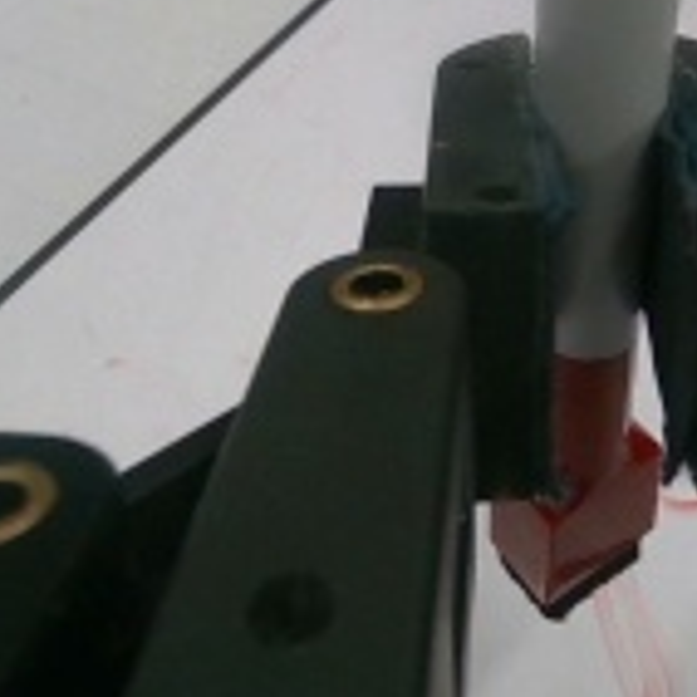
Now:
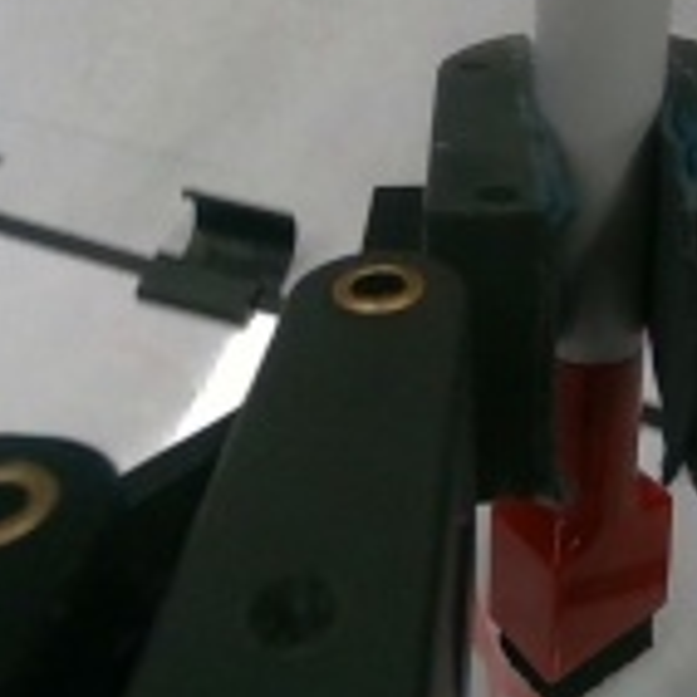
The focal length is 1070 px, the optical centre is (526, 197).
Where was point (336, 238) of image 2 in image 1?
out of view
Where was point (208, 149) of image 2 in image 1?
out of view
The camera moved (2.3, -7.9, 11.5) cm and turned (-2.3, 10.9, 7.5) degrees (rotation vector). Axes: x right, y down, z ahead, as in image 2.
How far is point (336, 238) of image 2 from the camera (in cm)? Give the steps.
Match in image 1: out of view, so can't triangulate
Depth ~ 16.1 cm
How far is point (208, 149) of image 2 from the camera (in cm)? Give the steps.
Match in image 1: out of view, so can't triangulate
Depth ~ 17.1 cm
